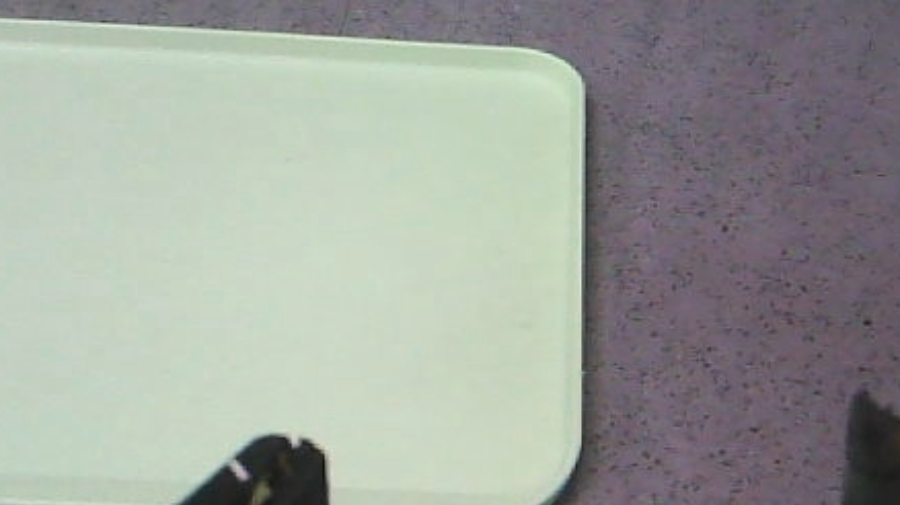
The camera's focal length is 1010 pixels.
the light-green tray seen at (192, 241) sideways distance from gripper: Left 15cm
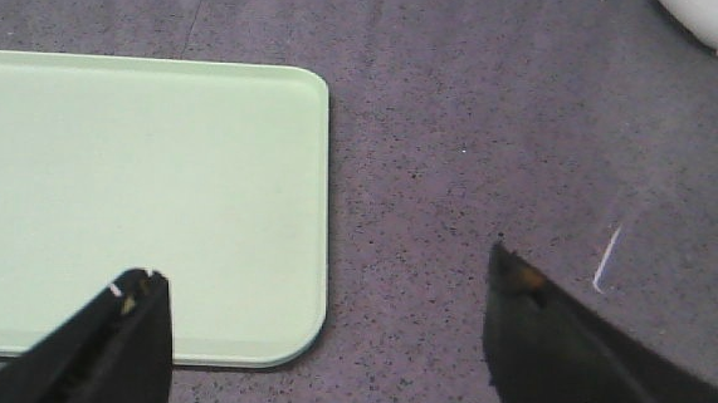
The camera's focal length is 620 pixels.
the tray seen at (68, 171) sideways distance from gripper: Left 16cm
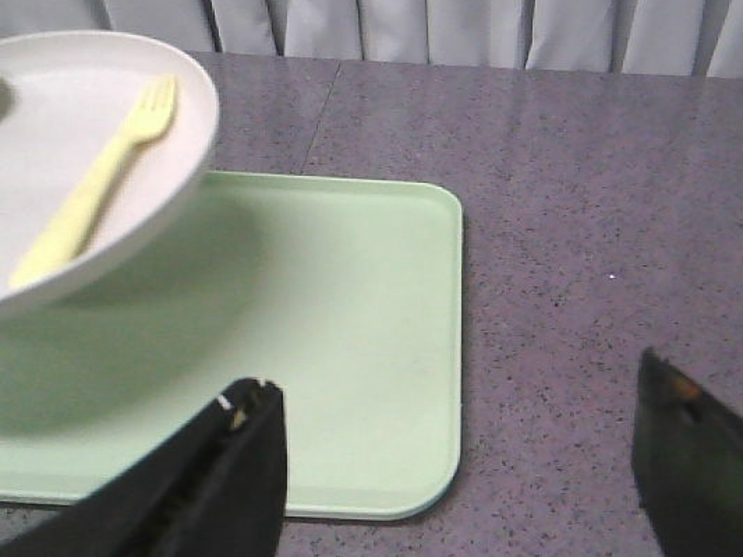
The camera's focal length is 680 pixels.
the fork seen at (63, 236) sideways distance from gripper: Left 20cm
